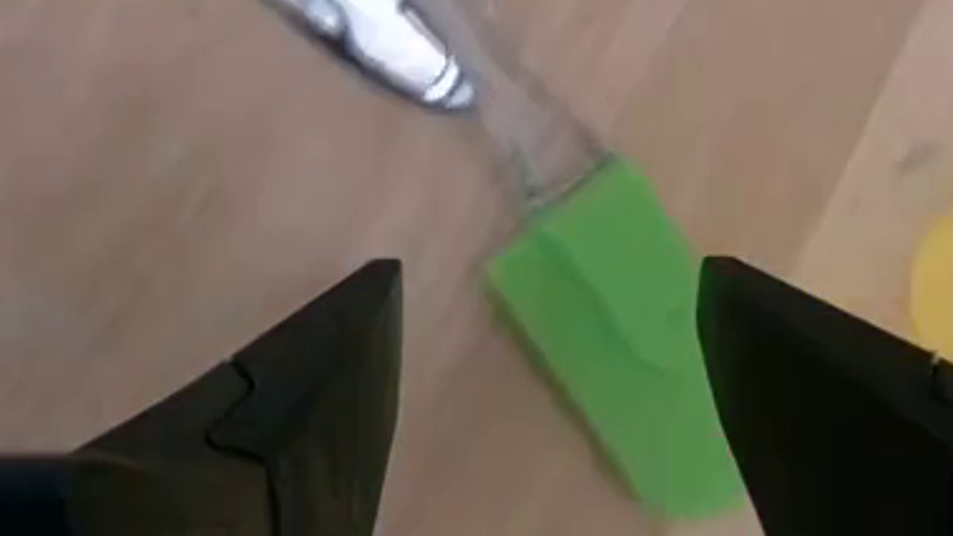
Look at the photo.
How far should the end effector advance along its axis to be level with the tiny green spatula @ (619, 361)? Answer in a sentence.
The forward distance from the fingertips along the gripper's pointing direction to the tiny green spatula @ (619, 361) is 1 inch.

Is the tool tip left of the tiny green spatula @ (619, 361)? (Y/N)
Y

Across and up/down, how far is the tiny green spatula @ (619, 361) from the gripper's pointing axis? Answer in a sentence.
To center the tiny green spatula @ (619, 361) on the tool axis, the gripper moves 1.5 cm right and 2.8 cm down.

